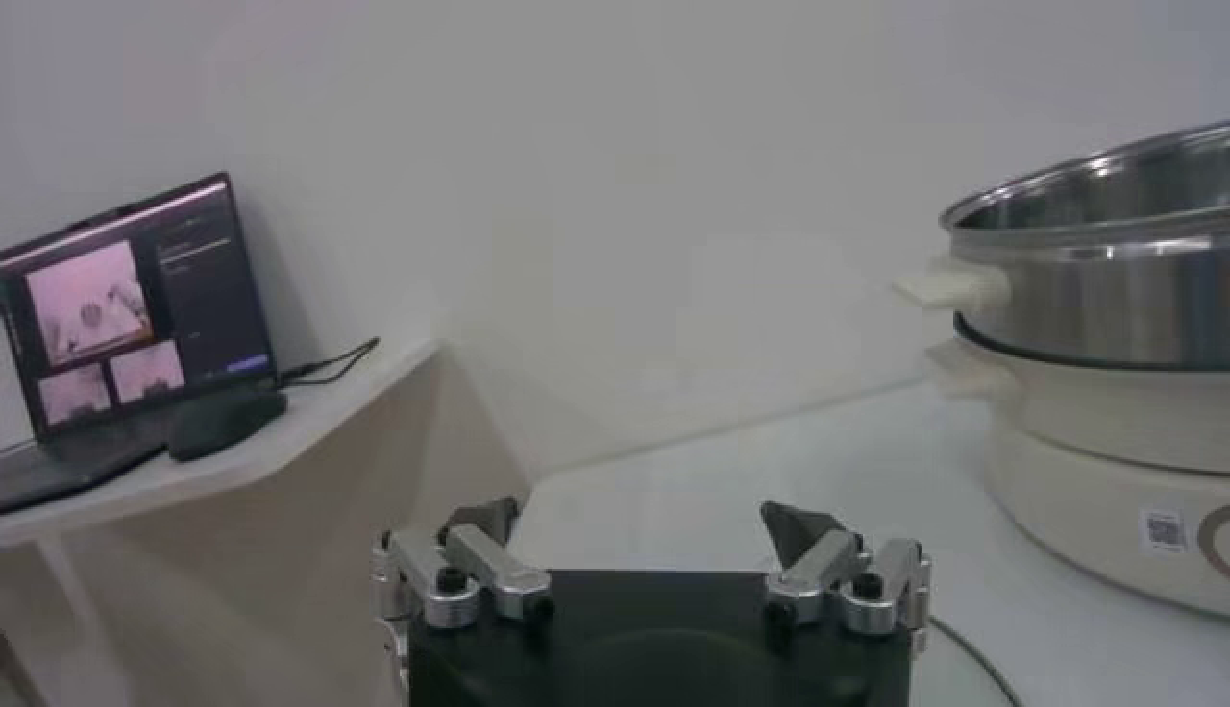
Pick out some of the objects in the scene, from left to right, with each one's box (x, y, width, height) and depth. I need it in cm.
1. black laptop: [0, 173, 277, 340], 77.6 cm
2. black computer mouse: [167, 386, 119, 75], 50.5 cm
3. white electric cooker: [896, 123, 334, 492], 30.8 cm
4. stainless steel steamer pot: [898, 121, 332, 250], 29.1 cm

